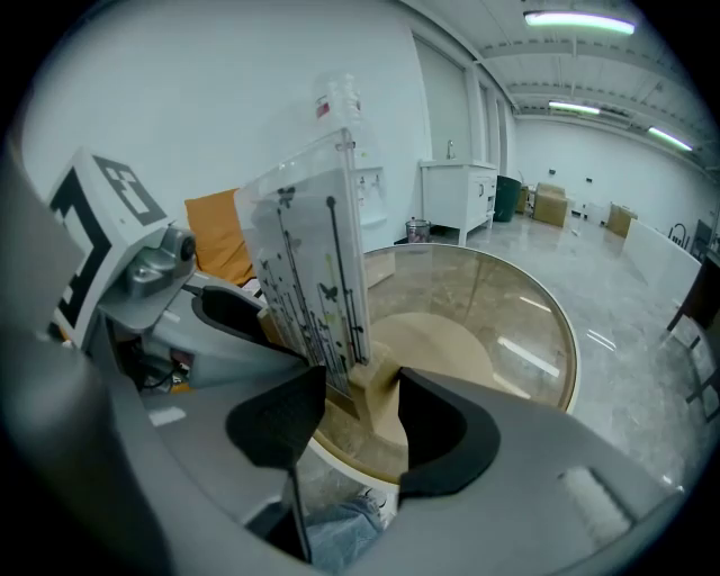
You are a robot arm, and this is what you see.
- Looking at this photo, what's the depth of pixel <464, 222>? No need to be exact.
- Approximately 129 cm
- What's the depth to pixel <498, 207>? No need to be exact.
- Approximately 180 cm
- Distance of pixel <455, 250> from the lens? No need to be exact.
- Approximately 48 cm
- I'd like the distance from the camera to pixel <451, 200>. No need to be exact.
- Approximately 128 cm
- Out of pixel <410, 156> and pixel <379, 333>, which one is the farther away?
- Pixel <410, 156>
- What's the distance from my viewpoint to pixel <414, 269>? No need to be exact.
- Approximately 57 cm
- How far off is pixel <410, 156> from pixel <379, 333>? No need to be exact.
- Approximately 149 cm
